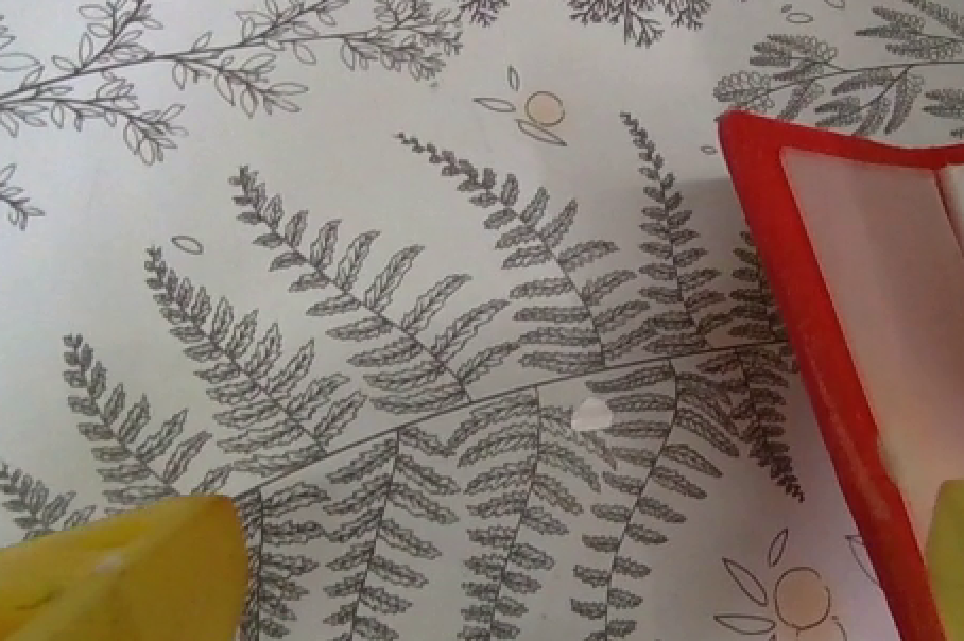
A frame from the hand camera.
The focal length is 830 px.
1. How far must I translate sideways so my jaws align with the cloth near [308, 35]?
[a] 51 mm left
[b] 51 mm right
[a] 51 mm left
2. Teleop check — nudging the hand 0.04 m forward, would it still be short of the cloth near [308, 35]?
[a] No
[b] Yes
[b] Yes
